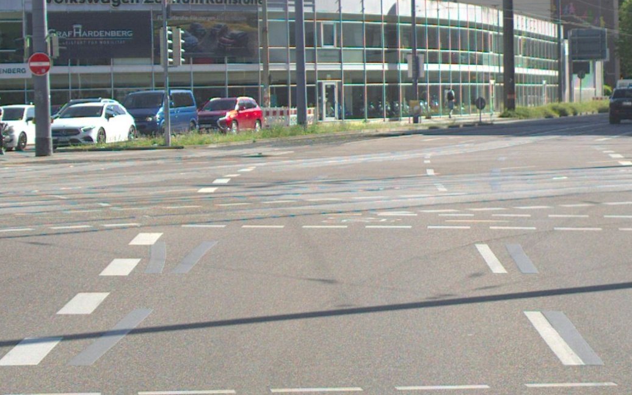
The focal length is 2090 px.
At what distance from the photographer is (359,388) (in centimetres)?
1145

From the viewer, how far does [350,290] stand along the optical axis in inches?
664

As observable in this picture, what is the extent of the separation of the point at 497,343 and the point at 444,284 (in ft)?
13.0

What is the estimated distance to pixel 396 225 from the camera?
23317 millimetres

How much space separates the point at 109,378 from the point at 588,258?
8.61 meters

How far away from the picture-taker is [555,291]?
16.8 m

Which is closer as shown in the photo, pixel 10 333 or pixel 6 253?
pixel 10 333

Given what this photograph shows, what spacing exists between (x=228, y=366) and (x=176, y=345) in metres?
0.92

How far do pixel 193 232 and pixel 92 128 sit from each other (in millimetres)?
41419

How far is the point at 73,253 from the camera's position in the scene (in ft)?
65.9

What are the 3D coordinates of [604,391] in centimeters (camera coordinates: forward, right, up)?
(1130, 155, -104)

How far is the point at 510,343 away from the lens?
44.2 ft

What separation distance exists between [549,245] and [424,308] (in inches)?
233

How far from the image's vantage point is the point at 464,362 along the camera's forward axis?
1245cm

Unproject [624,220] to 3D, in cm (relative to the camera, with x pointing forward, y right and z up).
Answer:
(2423, 357, -26)

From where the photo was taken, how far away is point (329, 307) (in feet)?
51.4

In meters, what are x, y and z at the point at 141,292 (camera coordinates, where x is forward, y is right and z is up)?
(16.86, -1.41, -0.76)

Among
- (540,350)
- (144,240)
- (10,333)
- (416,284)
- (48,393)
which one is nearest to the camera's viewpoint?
(48,393)

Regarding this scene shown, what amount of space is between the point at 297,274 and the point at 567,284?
2.46 metres

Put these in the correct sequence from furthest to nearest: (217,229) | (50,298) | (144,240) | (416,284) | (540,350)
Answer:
(217,229) > (144,240) > (416,284) > (50,298) > (540,350)

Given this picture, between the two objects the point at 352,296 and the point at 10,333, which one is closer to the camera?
the point at 10,333

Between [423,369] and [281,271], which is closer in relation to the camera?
[423,369]

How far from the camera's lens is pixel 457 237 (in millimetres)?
21942
